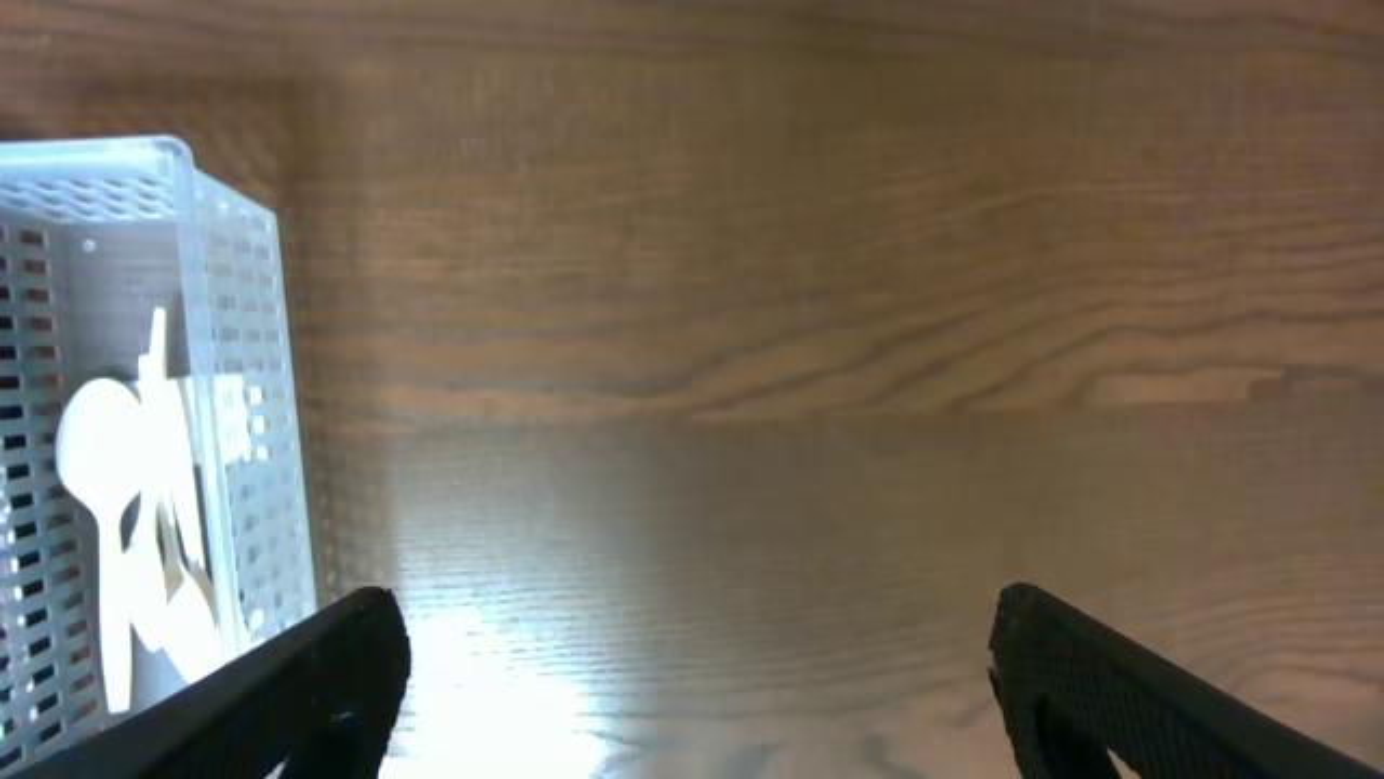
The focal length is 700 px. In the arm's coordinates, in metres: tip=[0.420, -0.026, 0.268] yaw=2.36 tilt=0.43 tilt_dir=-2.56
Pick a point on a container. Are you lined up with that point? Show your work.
Container: pixel (132, 236)
Going straight down, the gripper lands at: (638, 447)
Offset right in the picture: about -0.252 m
Offset up in the picture: about 0.105 m
Picture right, in the arm's axes = (cos(yaw), sin(yaw)) = (cos(2.36), sin(2.36)) = (-0.710, 0.704)
Picture up, in the arm's axes = (-sin(yaw), cos(yaw)) = (-0.704, -0.710)
Move = offset right * picture right + offset up * picture up = -0.252 * (-0.710, 0.704) + 0.105 * (-0.704, -0.710) = (0.105, -0.252) m
Goal = tip + move = (0.420, -0.026) + (0.105, -0.252) = (0.525, -0.278) m
Length of the move = sqrt(0.105^2 + (-0.252)^2) = 0.273 m
Lined up (within 0.02 m)? 0.273 >= 0.02, so no
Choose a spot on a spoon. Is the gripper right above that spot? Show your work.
Spoon: pixel (102, 431)
Going straight down, the gripper lands at: (638, 447)
Offset right in the picture: about -0.262 m
Offset up in the picture: about 0.008 m
Picture right, in the arm's axes = (cos(yaw), sin(yaw)) = (cos(2.36), sin(2.36)) = (-0.710, 0.704)
Picture up, in the arm's axes = (-sin(yaw), cos(yaw)) = (-0.704, -0.710)
Move = offset right * picture right + offset up * picture up = -0.262 * (-0.710, 0.704) + 0.008 * (-0.704, -0.710) = (0.180, -0.190) m
Goal = tip + move = (0.420, -0.026) + (0.180, -0.190) = (0.600, -0.216) m
Length of the move = sqrt(0.180^2 + (-0.190)^2) = 0.262 m
Lined up (within 0.02 m)? 0.262 >= 0.02, so no
